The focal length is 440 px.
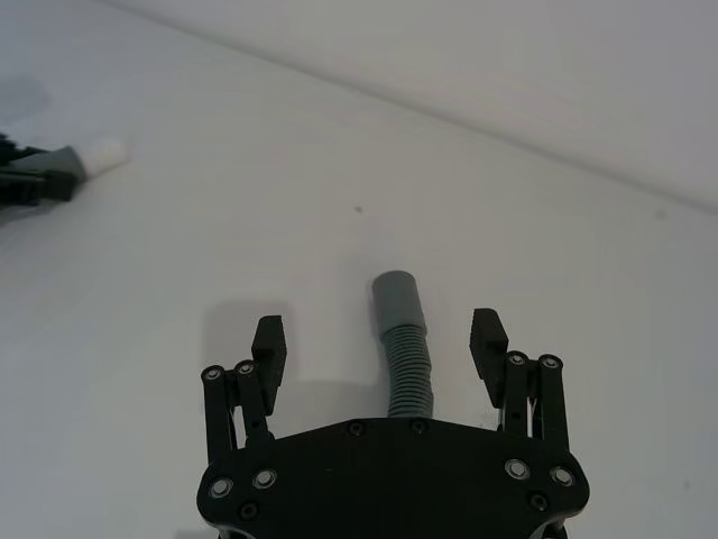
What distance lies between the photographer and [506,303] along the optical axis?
0.925 ft

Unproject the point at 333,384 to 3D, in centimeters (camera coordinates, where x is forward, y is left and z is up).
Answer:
(23.6, 1.5, -6.2)

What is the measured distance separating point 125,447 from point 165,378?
0.036 m

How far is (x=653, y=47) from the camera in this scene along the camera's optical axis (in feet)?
1.028

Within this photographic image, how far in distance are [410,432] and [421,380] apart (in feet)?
0.345

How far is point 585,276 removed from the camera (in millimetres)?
305

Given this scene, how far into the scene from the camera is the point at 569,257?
0.314m

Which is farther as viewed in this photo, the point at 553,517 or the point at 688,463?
the point at 688,463

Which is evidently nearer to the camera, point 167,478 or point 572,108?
point 167,478

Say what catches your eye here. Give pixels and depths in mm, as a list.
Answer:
- smooth cuff (399, 302): 247 mm

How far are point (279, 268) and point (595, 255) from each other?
22.5 cm

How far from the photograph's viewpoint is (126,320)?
0.243 m

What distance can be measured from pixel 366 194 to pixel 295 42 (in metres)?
0.188

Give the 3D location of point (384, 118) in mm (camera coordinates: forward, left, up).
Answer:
(391, -21, 134)

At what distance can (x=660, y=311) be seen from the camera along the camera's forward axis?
0.291 meters

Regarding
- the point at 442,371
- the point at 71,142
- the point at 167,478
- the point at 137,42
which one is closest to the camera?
the point at 167,478

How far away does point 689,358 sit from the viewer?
0.880 feet

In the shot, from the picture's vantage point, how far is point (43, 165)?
10.65 inches
